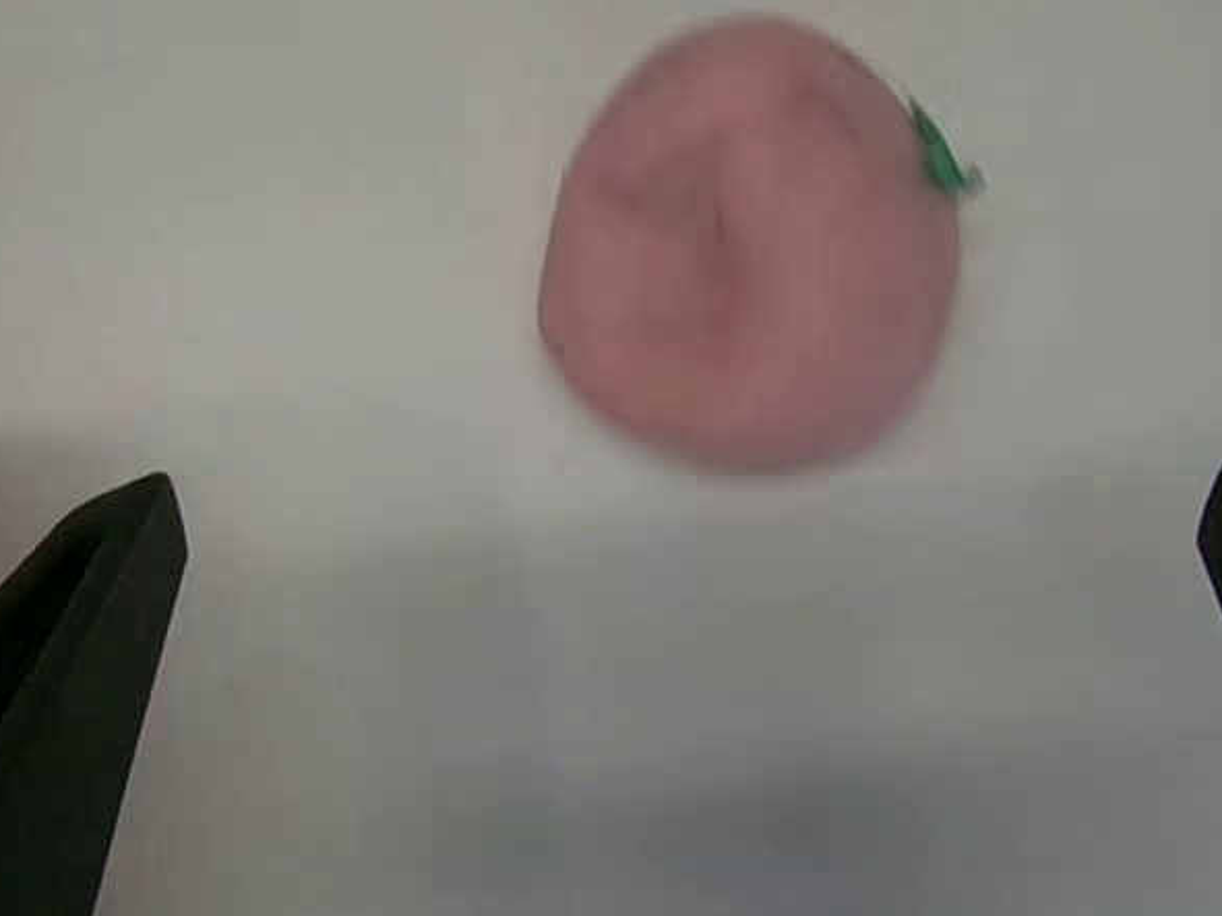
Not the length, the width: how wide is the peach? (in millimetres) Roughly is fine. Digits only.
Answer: 79
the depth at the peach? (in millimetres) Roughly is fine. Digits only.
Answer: 247
